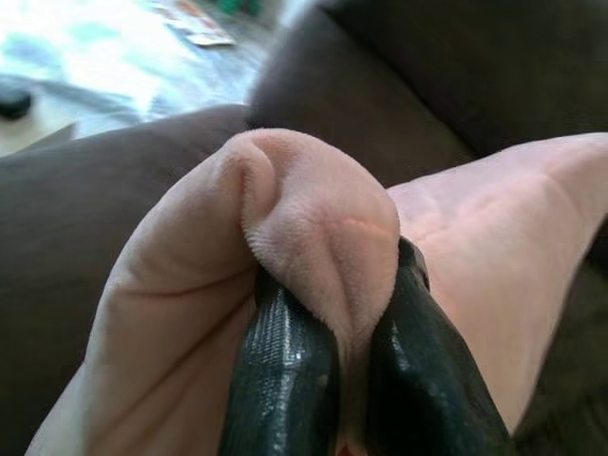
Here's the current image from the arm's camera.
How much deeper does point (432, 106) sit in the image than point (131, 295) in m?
about 0.391 m
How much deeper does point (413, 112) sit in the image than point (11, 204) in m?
about 0.223 m
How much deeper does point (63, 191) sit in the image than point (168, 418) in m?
about 0.194 m
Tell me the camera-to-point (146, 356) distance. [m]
about 0.094 m
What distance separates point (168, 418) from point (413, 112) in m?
about 0.461 m
